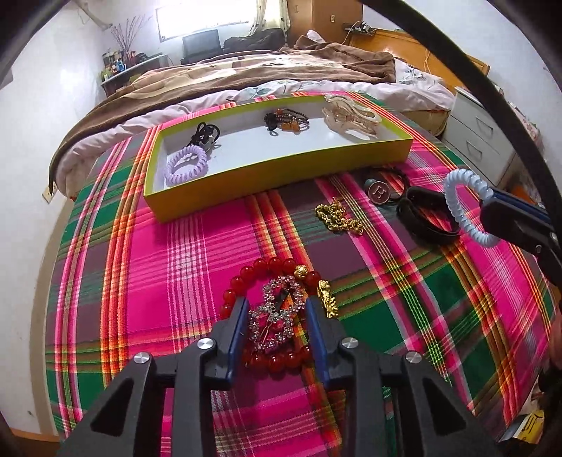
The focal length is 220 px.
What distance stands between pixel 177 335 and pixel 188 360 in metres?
0.063

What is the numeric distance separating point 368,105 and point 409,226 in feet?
1.034

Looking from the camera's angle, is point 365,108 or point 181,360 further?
point 365,108

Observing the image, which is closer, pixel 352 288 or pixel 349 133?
pixel 352 288

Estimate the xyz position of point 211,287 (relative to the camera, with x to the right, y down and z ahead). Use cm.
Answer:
(-4.5, 2.8, 13.8)

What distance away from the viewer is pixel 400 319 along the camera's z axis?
0.119 m

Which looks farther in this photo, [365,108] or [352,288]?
[365,108]

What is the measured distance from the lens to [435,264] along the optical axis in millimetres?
139

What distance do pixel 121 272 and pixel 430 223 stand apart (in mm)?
258

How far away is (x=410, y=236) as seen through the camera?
15.5 cm

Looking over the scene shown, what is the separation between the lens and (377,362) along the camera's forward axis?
0.212 ft

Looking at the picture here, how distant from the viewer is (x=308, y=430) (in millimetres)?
86

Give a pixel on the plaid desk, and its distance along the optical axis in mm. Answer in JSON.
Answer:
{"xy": [141, 281], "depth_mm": 141}

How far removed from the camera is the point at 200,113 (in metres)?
0.322

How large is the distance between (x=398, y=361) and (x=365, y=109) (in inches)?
11.22

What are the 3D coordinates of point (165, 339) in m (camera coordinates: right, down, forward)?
(-0.073, 0.061, 0.117)

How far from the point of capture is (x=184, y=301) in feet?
0.435

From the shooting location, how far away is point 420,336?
0.110 m

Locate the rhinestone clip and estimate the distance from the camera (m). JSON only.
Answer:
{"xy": [278, 318], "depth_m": 0.122}
